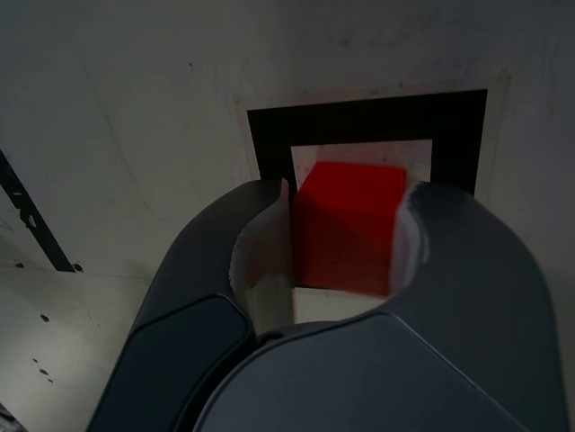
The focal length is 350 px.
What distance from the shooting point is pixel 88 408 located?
41.4 centimetres

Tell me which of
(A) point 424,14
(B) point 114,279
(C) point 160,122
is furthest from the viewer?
(B) point 114,279

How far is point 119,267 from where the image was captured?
24.9cm

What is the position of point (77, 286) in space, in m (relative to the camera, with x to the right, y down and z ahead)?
(-0.166, 0.056, 0.278)

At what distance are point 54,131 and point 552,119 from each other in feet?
0.794

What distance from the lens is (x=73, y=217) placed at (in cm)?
23.3

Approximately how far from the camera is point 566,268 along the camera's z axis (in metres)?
0.158

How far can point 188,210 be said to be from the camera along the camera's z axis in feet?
0.661

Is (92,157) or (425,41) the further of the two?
(92,157)

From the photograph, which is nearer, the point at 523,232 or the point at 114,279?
the point at 523,232

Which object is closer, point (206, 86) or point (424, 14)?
point (424, 14)

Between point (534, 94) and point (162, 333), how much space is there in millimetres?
145

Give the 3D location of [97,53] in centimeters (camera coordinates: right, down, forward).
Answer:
(-8.9, -7.7, 16.5)

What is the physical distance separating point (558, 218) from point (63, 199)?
0.895ft

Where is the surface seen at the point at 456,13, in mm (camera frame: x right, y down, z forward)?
(59, -70, 120)

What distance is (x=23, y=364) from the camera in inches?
15.64

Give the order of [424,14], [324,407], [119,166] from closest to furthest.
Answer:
[324,407] < [424,14] < [119,166]

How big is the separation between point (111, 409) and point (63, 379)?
42.6 centimetres

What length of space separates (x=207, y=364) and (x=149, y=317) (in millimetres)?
18

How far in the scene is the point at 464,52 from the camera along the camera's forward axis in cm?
12.5

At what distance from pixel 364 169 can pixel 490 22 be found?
67 mm

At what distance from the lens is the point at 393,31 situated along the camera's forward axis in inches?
5.04

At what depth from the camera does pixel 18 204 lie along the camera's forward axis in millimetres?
242
